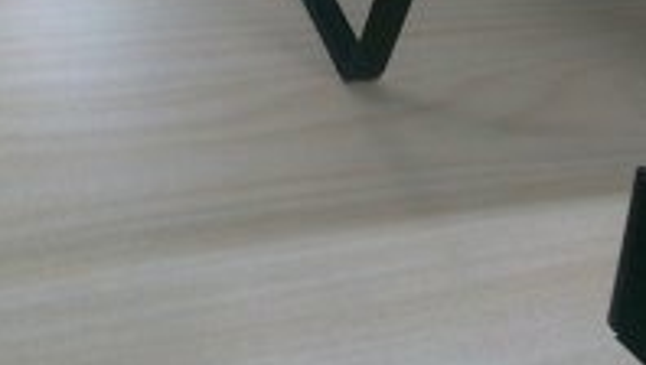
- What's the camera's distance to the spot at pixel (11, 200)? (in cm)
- approx. 18.5 centimetres
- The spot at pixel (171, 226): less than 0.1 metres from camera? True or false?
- false
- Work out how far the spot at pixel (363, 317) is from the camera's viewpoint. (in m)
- approx. 0.191 metres
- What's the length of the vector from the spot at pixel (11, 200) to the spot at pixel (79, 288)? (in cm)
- approx. 3.4 centimetres
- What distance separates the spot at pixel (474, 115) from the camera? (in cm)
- approx. 25.5 centimetres
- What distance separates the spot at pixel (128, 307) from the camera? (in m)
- approx. 0.174 metres
